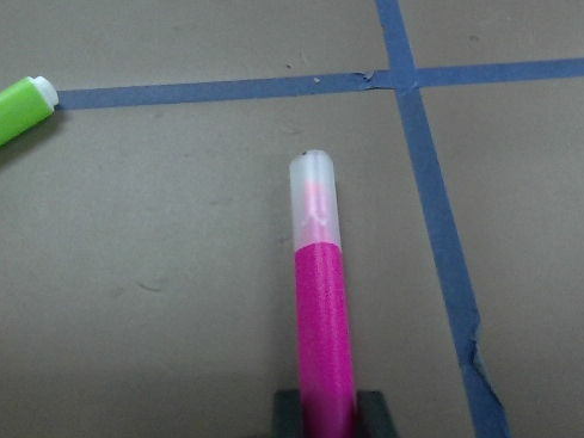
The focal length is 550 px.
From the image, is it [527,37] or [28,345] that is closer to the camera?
[28,345]

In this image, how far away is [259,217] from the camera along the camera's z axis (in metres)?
0.193

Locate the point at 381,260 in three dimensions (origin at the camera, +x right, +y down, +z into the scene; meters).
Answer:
(0.030, 0.014, 0.185)

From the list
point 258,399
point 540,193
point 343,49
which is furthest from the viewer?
point 343,49

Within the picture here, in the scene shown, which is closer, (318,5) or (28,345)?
(28,345)

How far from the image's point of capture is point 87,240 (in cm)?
18.9

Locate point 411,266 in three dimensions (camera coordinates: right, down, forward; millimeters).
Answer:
(40, 16, 184)

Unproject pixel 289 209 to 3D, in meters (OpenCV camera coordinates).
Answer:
(-0.001, -0.003, 0.195)

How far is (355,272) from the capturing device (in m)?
0.183

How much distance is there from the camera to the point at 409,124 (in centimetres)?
21.3

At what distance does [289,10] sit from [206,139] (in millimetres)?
77

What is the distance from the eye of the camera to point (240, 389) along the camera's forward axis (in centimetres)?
16.4

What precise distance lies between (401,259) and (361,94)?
7.3cm

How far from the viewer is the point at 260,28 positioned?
0.240m

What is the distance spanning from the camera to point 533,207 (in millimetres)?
195

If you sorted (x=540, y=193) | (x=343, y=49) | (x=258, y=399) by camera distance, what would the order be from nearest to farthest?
(x=258, y=399) → (x=540, y=193) → (x=343, y=49)

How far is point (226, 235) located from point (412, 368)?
0.244 feet

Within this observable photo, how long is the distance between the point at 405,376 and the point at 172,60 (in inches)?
6.10

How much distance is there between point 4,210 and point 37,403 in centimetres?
7.1

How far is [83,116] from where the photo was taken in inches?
8.50

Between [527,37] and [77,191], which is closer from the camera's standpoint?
[77,191]

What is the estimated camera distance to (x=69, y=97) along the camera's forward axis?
22.0cm

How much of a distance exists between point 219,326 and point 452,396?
0.073 metres
